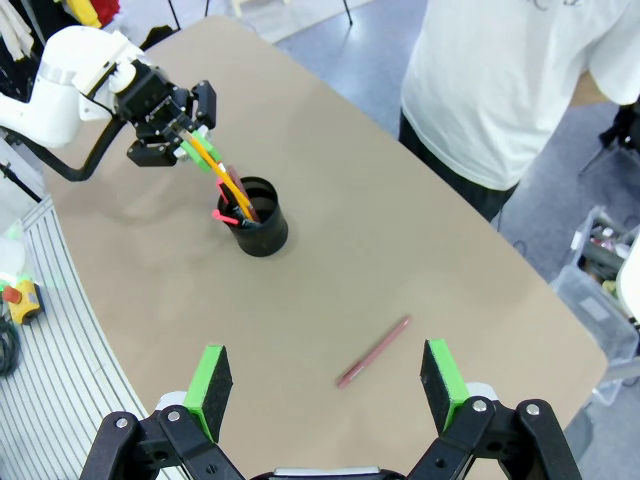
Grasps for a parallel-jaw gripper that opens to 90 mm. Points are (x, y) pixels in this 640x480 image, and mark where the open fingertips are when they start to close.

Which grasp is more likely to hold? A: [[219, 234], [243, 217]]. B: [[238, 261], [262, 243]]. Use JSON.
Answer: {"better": "A", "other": "misses"}

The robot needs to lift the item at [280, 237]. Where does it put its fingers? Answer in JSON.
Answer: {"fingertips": [[234, 244], [249, 213]]}

